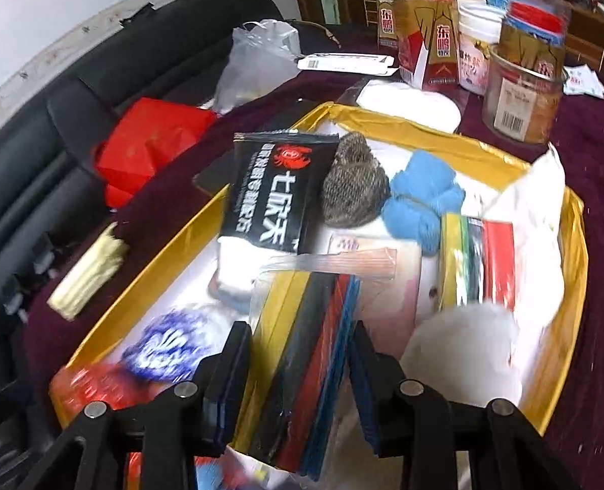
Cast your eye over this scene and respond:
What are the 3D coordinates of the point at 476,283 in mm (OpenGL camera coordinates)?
(91, -20, -143)

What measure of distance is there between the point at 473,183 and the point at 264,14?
51.71 inches

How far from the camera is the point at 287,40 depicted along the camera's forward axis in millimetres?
881

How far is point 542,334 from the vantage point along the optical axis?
5.19 inches

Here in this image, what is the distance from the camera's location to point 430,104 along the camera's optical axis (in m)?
0.291

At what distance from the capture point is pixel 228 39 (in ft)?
3.279

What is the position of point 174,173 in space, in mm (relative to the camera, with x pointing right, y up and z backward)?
(-132, 75, -298)

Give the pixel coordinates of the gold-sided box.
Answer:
(567, 312)

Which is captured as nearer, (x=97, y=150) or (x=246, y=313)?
(x=246, y=313)

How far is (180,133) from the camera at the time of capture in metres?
0.671

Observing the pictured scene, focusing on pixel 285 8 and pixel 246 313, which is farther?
pixel 285 8

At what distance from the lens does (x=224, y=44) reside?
99.4 cm

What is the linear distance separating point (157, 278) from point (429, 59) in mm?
336

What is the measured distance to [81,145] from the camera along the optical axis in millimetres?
758

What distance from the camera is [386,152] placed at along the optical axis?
0.235m

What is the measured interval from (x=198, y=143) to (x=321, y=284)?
0.882 ft

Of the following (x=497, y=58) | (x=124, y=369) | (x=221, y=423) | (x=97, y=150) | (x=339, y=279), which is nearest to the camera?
(x=221, y=423)

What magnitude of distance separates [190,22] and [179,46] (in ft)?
0.383
